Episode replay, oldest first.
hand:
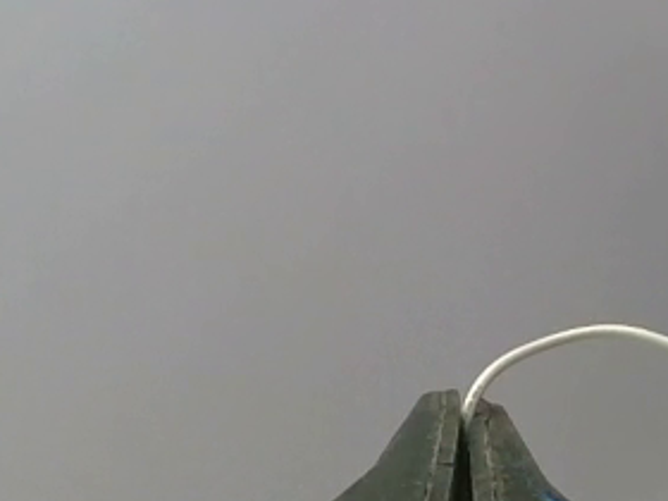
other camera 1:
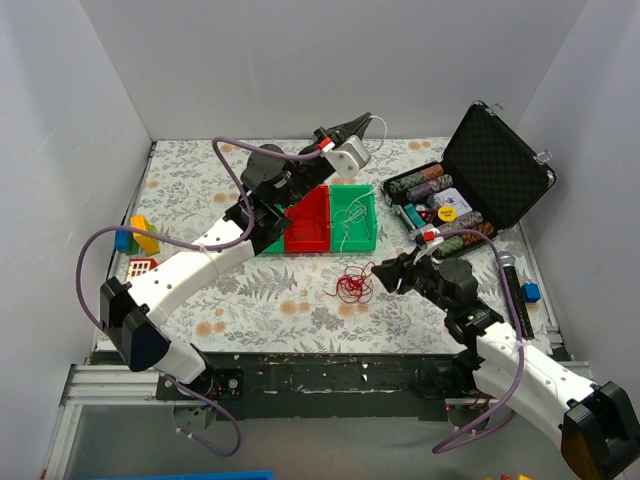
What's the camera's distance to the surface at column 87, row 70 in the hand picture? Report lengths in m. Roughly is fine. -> approximately 0.58 metres
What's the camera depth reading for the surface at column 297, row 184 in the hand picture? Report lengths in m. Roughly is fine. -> approximately 0.62 metres
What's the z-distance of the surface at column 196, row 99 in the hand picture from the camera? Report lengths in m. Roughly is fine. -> approximately 0.60 metres
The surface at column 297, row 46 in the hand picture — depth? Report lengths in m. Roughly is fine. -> approximately 0.63 metres
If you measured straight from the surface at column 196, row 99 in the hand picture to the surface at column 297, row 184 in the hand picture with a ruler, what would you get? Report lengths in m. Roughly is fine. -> approximately 0.08 metres
